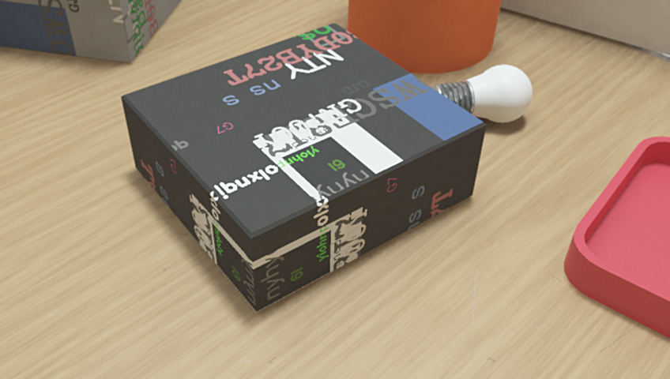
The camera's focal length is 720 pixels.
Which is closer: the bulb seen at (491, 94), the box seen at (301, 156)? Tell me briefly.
Should be the box.
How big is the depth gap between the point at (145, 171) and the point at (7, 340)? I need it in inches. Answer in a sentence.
My estimate is 1.6 inches.
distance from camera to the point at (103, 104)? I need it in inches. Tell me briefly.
Approximately 10.0 inches.
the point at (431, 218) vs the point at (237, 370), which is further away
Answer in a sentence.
The point at (431, 218) lies farther out.
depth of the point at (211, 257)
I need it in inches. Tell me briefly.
About 7.8 inches from the camera.
